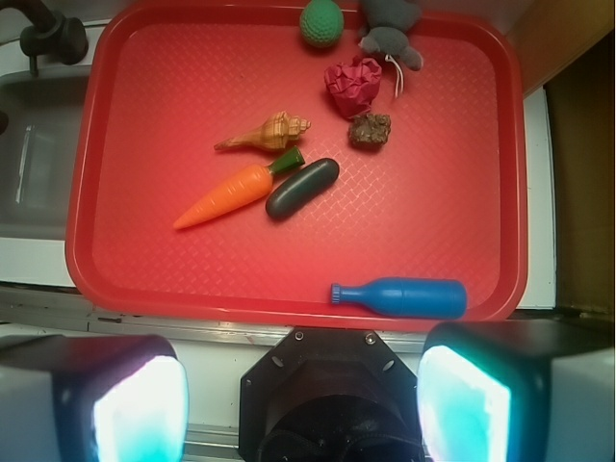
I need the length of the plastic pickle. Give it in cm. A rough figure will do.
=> 7cm
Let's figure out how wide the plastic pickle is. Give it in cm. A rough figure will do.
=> 3cm
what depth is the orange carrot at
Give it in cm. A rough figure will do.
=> 27cm
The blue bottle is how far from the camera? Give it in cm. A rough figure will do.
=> 26cm
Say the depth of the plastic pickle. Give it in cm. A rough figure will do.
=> 27cm
